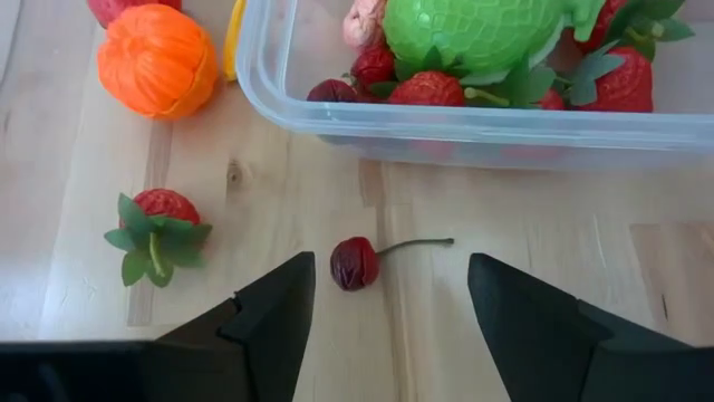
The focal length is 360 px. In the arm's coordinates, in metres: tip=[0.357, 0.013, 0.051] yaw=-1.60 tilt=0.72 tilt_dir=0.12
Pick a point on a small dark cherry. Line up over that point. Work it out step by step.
Small dark cherry: pixel (354, 265)
Going straight down, the gripper lands at: (398, 288)
Gap right in the image ≈ -0.016 m
Gap up in the image ≈ 0.007 m
Image right, in the arm's axes = (cos(yaw), sin(yaw)) = (cos(-1.60), sin(-1.60)) = (-0.029, -1.000)
Image up, in the arm's axes = (-sin(yaw), cos(yaw)) = (1.000, -0.029)
Move = gap right * image right + gap up * image up = -0.016 * (-0.029, -1.000) + 0.007 * (1.000, -0.029) = (0.007, 0.016) m
Target = tip + move = (0.357, 0.013) + (0.007, 0.016) = (0.364, 0.029) m
Distance to move = sqrt(0.007^2 + 0.016^2) = 0.017 m
Already lined up (within 0.02 m)? 0.017 < 0.02, so yes
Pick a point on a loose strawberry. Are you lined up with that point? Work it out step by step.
Loose strawberry: pixel (158, 221)
Going straight down, the gripper lands at: (398, 288)
Gap right in the image ≈ -0.093 m
Gap up in the image ≈ 0.023 m
Image right, in the arm's axes = (cos(yaw), sin(yaw)) = (cos(-1.60), sin(-1.60)) = (-0.029, -1.000)
Image up, in the arm's axes = (-sin(yaw), cos(yaw)) = (1.000, -0.029)
Move = gap right * image right + gap up * image up = -0.093 * (-0.029, -1.000) + 0.023 * (1.000, -0.029) = (0.026, 0.092) m
Target = tip + move = (0.357, 0.013) + (0.026, 0.092) = (0.383, 0.105) m
Distance to move = sqrt(0.026^2 + 0.092^2) = 0.096 m
Lined up (within 0.02 m)? 0.096 >= 0.02, so no
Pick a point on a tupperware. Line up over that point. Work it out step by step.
Tupperware: pixel (469, 126)
Going straight down, the gripper lands at: (398, 288)
Gap right in the image ≈ 0.024 m
Gap up in the image ≈ 0.036 m
Image right, in the arm's axes = (cos(yaw), sin(yaw)) = (cos(-1.60), sin(-1.60)) = (-0.029, -1.000)
Image up, in the arm's axes = (-sin(yaw), cos(yaw)) = (1.000, -0.029)
Move = gap right * image right + gap up * image up = 0.024 * (-0.029, -1.000) + 0.036 * (1.000, -0.029) = (0.035, -0.025) m
Target = tip + move = (0.357, 0.013) + (0.035, -0.025) = (0.392, -0.012) m
Distance to move = sqrt(0.035^2 + (-0.025)^2) = 0.043 m
Already lined up (within 0.02 m)? 0.043 >= 0.02, so no
